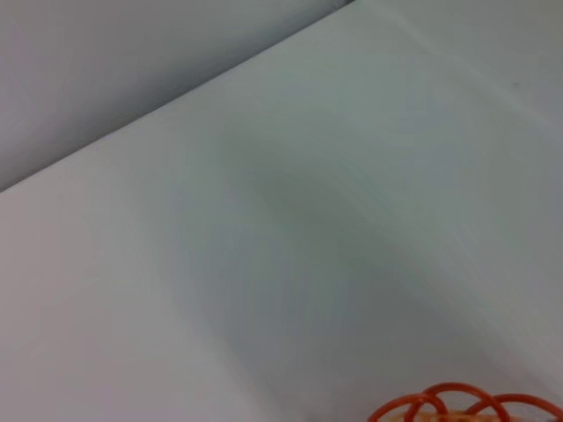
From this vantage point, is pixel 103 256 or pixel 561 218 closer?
pixel 103 256

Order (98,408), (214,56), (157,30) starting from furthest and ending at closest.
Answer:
(214,56), (157,30), (98,408)

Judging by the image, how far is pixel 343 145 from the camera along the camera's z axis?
361mm

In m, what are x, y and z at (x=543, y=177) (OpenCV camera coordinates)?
(0.179, -0.025, 0.362)

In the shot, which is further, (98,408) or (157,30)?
(157,30)

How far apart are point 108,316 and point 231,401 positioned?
0.254ft

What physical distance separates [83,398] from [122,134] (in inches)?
6.59

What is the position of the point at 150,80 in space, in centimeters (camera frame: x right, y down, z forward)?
(-8.3, -9.0, 36.1)

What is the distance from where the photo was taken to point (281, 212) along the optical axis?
326 millimetres

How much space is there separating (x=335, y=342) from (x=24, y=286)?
0.545ft

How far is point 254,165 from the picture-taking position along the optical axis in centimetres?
34.4

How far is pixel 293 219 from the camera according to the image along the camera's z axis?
32.4cm

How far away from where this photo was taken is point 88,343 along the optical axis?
0.270m

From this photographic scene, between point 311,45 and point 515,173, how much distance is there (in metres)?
0.177

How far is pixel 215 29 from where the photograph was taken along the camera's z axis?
36.8 cm

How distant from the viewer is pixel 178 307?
0.936ft

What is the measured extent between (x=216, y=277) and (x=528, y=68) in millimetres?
304

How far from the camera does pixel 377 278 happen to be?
306 mm

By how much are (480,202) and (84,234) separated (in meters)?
0.243

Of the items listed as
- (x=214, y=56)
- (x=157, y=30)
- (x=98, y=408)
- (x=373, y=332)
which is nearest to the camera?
(x=98, y=408)

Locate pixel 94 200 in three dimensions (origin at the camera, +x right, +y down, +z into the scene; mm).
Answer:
(-107, -8, 318)

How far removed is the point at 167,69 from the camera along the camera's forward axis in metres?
0.364

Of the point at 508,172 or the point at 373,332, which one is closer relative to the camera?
the point at 373,332
